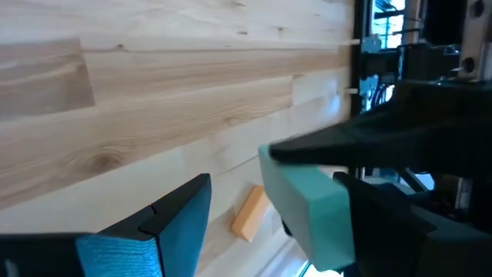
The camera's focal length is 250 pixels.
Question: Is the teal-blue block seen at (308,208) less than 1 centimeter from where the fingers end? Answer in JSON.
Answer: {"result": false}

